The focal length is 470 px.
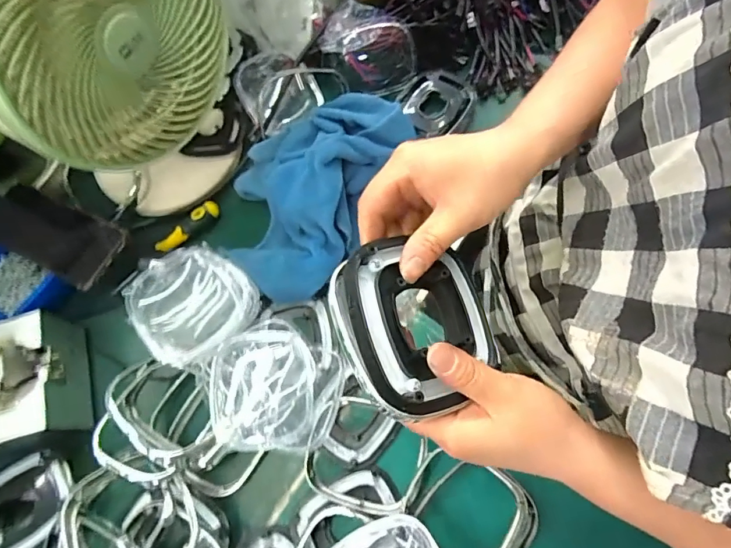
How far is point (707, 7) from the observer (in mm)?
200

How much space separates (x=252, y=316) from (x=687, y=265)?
39.7 centimetres

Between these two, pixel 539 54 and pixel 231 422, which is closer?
pixel 231 422

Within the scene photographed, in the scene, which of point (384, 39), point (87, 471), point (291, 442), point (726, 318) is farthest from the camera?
point (384, 39)

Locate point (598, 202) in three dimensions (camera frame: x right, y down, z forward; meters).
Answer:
(0.161, -0.050, 0.311)

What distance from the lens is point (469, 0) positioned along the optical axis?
0.61 m

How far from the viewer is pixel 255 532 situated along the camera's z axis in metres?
0.50

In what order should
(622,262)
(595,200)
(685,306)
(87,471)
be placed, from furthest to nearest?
(87,471)
(595,200)
(622,262)
(685,306)

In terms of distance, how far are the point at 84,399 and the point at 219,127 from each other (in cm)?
35.4

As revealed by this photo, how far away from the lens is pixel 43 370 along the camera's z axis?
0.49m

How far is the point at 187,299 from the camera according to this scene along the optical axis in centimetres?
48.9

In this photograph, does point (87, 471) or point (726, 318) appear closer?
point (726, 318)

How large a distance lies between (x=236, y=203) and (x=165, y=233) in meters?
0.10

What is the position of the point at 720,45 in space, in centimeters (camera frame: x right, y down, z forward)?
(15.3, -9.8, 19.0)

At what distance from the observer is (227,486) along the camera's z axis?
0.49 m

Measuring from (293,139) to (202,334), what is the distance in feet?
0.86

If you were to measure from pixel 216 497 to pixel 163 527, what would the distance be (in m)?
0.05

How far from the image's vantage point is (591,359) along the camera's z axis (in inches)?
10.51

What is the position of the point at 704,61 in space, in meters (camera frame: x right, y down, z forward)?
(0.151, -0.095, 0.197)

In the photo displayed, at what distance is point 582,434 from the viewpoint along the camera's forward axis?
265 millimetres

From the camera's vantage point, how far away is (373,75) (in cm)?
64.2

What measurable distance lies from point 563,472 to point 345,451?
264mm
